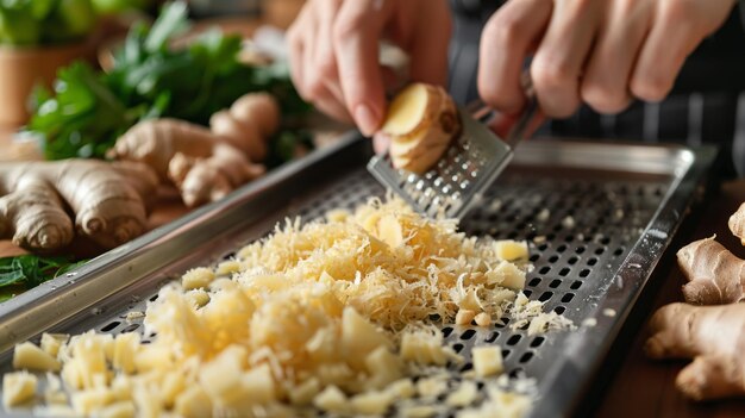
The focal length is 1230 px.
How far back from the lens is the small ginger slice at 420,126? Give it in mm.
approximately 665 millimetres

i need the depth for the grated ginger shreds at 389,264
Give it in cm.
approximately 59.0 centimetres

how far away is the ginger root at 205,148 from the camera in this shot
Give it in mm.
approximately 786 millimetres

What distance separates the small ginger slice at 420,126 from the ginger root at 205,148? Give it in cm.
approximately 17.9 centimetres

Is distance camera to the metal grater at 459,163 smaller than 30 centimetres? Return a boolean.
false

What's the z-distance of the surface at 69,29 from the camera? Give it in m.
approximately 1.000 metres

